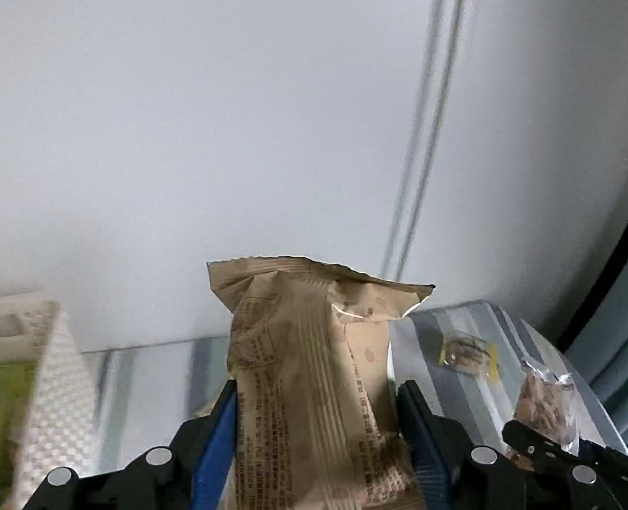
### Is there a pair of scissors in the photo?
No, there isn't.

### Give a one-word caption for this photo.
Packaging

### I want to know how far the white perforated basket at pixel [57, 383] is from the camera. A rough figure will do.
20 centimetres

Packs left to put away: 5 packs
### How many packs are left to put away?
There are 5 packs left to put away.

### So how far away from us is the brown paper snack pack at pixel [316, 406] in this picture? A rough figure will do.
9 centimetres

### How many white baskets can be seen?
There is one white basket.

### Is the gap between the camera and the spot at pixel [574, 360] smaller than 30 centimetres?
No

